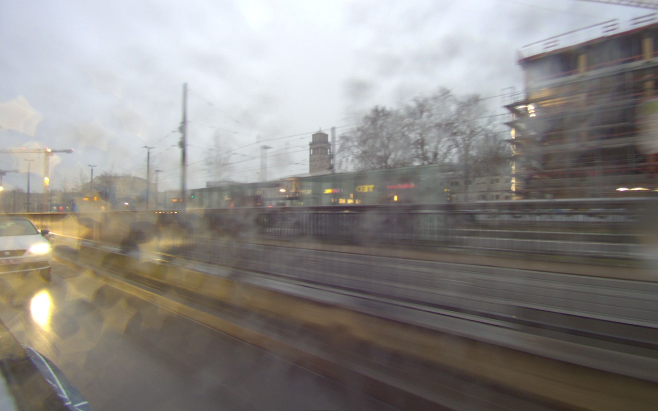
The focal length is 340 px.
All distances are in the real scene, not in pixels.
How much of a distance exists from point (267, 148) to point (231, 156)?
2.27 m

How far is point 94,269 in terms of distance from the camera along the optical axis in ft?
27.8

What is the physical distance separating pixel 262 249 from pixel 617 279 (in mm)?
10815

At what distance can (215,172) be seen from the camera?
63.8ft

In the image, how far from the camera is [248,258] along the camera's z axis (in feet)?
47.3

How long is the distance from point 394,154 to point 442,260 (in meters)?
38.4

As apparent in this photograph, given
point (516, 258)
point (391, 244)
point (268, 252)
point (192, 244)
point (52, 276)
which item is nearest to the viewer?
point (516, 258)

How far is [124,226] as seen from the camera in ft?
27.9

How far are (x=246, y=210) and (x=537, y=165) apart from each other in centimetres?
4159

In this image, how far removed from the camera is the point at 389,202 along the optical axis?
1291 centimetres

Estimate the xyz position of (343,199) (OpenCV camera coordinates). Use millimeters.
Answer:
(826, -209, 14347)

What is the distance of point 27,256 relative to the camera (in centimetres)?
872

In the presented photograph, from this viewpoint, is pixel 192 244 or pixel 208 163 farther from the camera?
pixel 208 163

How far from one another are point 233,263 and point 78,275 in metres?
7.03

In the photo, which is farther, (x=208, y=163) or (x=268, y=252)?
(x=208, y=163)

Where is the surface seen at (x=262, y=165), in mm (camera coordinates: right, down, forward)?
(-3284, -2010, 18312)

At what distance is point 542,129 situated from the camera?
42.7 metres

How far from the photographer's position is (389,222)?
12915mm

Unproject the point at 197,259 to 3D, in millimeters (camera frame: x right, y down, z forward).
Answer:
(-6381, 2704, 17311)

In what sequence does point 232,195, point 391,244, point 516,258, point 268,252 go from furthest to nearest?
point 232,195 > point 268,252 > point 391,244 > point 516,258

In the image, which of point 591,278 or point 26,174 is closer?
point 591,278

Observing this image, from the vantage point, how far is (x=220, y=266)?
51.5ft

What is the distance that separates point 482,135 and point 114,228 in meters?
61.6
